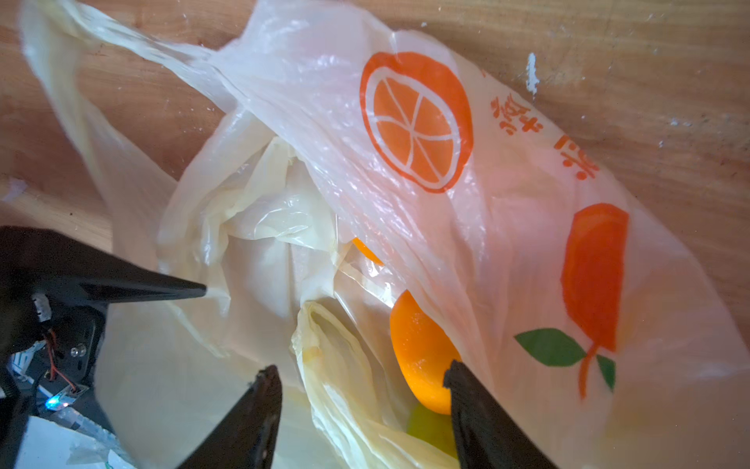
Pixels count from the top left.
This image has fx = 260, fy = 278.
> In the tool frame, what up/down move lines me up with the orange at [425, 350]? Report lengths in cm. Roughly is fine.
Down: 4 centimetres.
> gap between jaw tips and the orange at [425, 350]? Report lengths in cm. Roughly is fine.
6 centimetres.
